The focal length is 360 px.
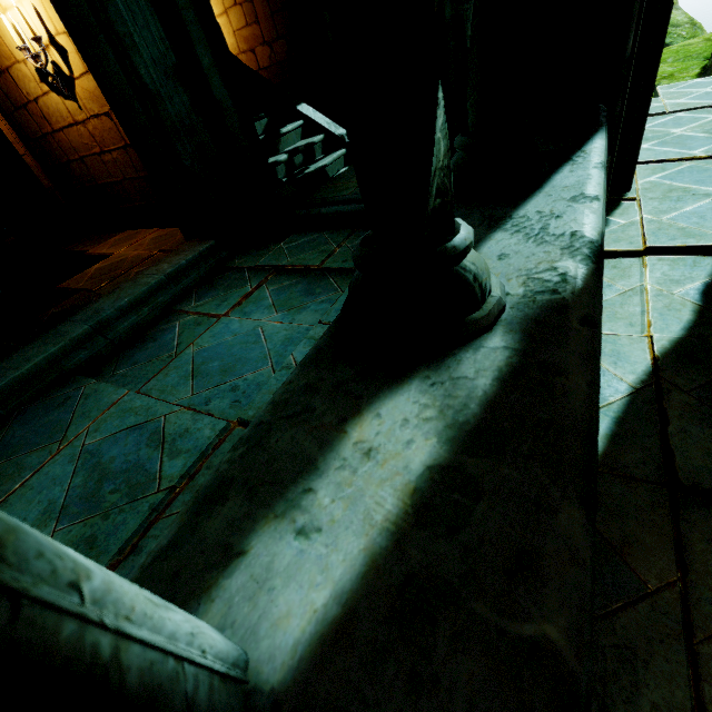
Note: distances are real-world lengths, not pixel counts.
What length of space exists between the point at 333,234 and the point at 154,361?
212 cm

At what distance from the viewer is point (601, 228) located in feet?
3.64

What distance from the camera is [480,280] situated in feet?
2.73

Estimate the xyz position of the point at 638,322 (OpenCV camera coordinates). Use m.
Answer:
(1.41, -0.17, 1.78)

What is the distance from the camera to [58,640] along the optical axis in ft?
0.84

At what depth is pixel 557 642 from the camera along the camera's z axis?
42 cm

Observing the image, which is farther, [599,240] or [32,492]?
[32,492]

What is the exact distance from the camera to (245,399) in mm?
2125

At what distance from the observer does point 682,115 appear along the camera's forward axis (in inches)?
151

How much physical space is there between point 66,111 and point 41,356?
4.09 metres

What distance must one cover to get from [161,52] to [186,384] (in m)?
3.05

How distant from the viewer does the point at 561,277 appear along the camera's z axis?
3.11ft

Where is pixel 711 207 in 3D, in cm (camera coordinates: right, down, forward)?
(232, -97, 233)

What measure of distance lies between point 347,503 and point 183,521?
319 mm

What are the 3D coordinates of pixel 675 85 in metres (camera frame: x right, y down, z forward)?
(4.29, -3.63, 4.77)

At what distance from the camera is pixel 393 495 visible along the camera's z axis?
23.8 inches

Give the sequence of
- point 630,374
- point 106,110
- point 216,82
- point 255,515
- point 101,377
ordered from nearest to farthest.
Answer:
point 255,515, point 630,374, point 101,377, point 216,82, point 106,110

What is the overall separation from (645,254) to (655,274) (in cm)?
28

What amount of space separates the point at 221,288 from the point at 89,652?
11.4ft

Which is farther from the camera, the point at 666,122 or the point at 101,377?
the point at 666,122

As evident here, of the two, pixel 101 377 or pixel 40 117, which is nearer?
pixel 101 377

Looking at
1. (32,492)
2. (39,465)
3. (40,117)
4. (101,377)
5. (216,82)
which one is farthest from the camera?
(40,117)

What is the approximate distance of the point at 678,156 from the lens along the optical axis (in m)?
3.05
